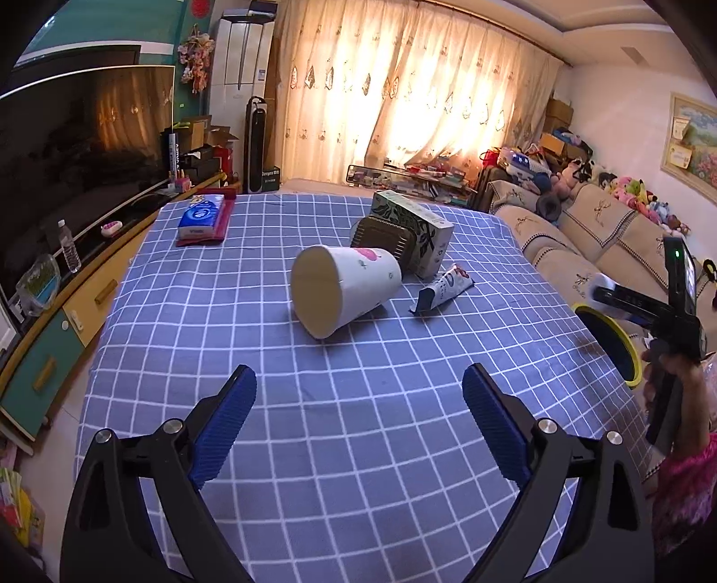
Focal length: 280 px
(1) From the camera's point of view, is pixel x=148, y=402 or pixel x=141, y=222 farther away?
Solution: Between pixel x=141, y=222 and pixel x=148, y=402, the one lying at greater depth is pixel x=141, y=222.
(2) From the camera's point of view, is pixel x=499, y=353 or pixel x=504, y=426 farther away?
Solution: In terms of distance to the camera, between pixel x=504, y=426 and pixel x=499, y=353 the larger belongs to pixel x=499, y=353.
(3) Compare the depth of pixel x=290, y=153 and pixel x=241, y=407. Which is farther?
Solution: Of pixel x=290, y=153 and pixel x=241, y=407, the more distant from the viewpoint is pixel x=290, y=153.
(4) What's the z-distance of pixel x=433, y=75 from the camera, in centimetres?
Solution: Pixel x=433, y=75 appears at a camera distance of 196.3 cm.
